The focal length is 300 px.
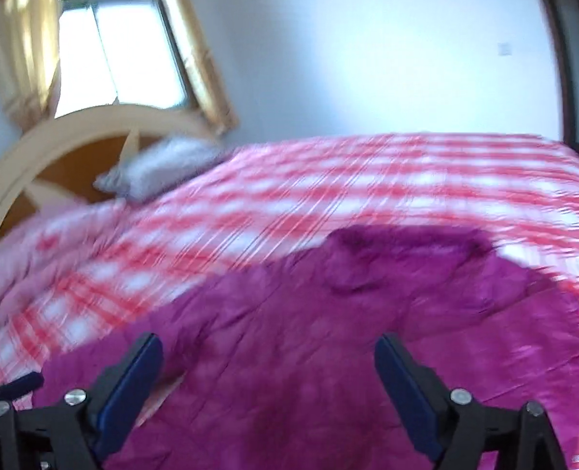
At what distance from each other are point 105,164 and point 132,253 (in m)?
0.837

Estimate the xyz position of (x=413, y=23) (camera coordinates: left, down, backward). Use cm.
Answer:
(-89.4, -148.7, -154.0)

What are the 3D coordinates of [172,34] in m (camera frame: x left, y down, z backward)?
(0.777, -1.434, -1.608)

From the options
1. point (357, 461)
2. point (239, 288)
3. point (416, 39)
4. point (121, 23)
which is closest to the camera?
point (357, 461)

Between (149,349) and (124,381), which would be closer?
(124,381)

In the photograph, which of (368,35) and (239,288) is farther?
(368,35)

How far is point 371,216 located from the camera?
0.560m

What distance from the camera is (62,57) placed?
91.9 cm

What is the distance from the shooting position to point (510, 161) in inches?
27.10

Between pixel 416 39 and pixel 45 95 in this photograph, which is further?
pixel 416 39

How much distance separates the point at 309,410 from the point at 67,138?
144.9 centimetres

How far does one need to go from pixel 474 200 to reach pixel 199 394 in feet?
1.944

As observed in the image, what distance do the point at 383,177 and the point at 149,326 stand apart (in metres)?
0.649

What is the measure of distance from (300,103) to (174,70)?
1011mm

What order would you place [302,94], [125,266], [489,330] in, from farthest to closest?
[302,94]
[125,266]
[489,330]

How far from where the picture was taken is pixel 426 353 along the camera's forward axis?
0.248 metres

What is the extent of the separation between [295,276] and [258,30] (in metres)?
2.360

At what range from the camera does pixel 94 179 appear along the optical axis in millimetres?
1184

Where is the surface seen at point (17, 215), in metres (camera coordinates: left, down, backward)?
(1.136, -0.110, -0.851)

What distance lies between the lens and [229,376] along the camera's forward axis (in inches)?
10.73

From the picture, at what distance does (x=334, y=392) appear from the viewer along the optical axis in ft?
0.784

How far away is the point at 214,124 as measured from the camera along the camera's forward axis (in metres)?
1.869

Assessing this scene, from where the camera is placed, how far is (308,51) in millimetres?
1964
